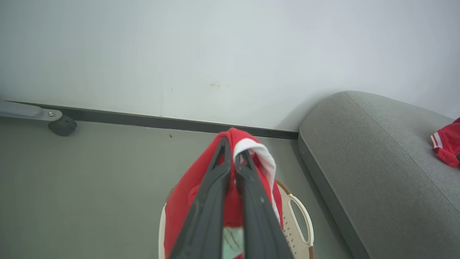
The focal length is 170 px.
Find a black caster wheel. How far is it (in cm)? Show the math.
Pixel: (63, 126)
Edge pixels: (57, 120), (70, 133)
Span in pixels = sqrt((70 - 57)**2 + (133 - 120)**2) = 18 px
Physical span ~ 4.9 cm
Depth = focal length * physical span / span in pixels = 170 * 4.9 / 18 = 46.3 cm
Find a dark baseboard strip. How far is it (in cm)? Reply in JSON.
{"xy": [80, 114], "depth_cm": 54.0}
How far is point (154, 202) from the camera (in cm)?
46.9
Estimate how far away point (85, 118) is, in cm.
55.4
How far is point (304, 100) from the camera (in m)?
0.68
